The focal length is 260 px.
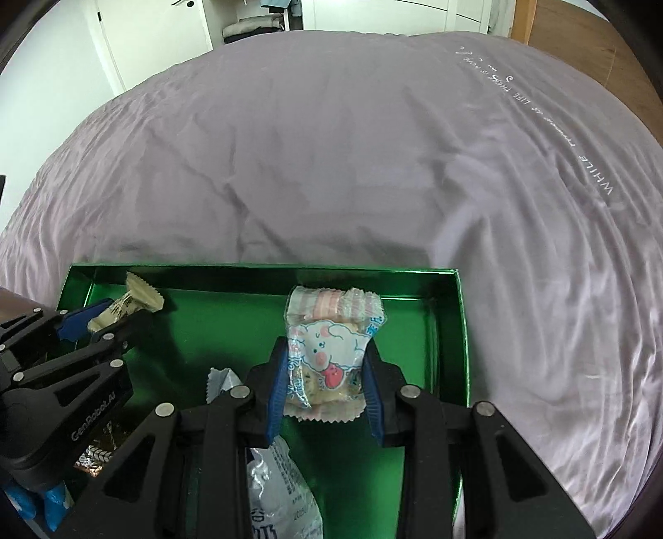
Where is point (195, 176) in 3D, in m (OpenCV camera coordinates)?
(-0.112, -0.087, 0.187)

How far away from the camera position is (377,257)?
0.463 ft

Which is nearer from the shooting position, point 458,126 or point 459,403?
point 459,403

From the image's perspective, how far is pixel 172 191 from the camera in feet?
0.600

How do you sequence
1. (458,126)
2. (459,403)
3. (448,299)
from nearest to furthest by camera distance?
(459,403)
(448,299)
(458,126)

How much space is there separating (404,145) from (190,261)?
7.24 inches

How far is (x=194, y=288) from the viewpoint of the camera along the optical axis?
0.146 meters

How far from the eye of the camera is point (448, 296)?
0.117 metres

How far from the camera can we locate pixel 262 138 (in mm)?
198

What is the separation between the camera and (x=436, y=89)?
0.246 m

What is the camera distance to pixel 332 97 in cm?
22.9

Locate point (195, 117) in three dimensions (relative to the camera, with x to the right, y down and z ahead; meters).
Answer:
(-0.162, -0.199, 0.241)

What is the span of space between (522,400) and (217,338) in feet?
0.584

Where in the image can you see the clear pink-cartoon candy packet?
(331,344)

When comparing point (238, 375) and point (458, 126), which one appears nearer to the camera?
point (238, 375)

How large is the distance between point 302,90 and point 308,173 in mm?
166

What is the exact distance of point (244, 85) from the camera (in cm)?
27.5

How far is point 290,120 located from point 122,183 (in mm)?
197
